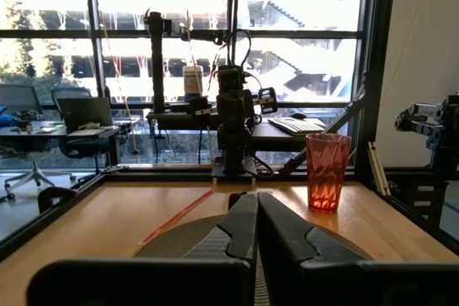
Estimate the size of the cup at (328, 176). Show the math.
Actual span ≈ 17.6 cm
Endpoints: (328, 133), (328, 213)
Span in pixels = 213 - 133 = 80 px
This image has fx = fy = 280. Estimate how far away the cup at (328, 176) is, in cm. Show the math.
Depth = focal length · actual span / span in pixels = 280 · 17.6 / 80 = 61.6 cm
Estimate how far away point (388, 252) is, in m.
0.44
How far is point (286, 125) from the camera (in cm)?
123.2
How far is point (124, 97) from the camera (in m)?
3.20
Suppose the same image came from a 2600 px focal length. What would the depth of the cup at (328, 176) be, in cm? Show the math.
Depth = focal length · actual span / span in pixels = 2600 · 17.6 / 80 = 572.0 cm
